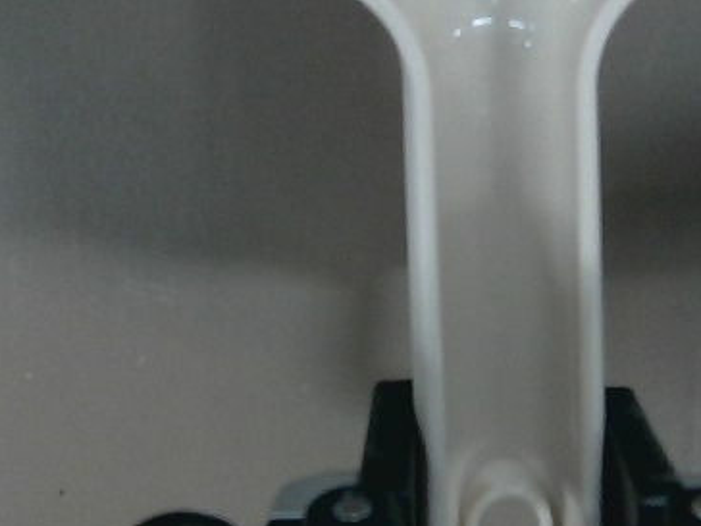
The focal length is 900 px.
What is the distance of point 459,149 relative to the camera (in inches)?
6.20

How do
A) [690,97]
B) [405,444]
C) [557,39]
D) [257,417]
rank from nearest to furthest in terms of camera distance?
[405,444] → [557,39] → [690,97] → [257,417]

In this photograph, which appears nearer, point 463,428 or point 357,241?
point 463,428

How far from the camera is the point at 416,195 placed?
15.8 cm

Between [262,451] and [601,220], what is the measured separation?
103 mm

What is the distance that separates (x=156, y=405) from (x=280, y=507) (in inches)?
4.89

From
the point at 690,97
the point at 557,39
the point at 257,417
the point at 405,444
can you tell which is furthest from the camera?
the point at 257,417

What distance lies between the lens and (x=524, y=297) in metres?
0.159

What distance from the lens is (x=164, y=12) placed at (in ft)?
0.666

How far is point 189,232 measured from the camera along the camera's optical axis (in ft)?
0.715

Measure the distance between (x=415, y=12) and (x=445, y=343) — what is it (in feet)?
0.192

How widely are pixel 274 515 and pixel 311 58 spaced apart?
11.9cm

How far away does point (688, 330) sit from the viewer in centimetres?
21.8

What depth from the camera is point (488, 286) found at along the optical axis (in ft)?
0.523

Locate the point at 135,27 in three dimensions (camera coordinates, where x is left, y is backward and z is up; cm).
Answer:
(4.8, -20.5, 5.3)

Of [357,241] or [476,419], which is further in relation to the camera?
[357,241]

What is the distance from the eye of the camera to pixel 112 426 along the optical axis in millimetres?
234

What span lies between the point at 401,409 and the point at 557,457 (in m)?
0.036

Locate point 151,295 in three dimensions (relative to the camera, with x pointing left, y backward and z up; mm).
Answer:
(48, -223, -8)

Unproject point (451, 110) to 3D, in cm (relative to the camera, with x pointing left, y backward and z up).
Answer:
(-1.8, -15.7, 2.7)

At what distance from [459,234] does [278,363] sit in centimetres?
8.3

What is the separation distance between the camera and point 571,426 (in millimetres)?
158

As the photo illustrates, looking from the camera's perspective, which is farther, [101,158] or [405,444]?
[101,158]
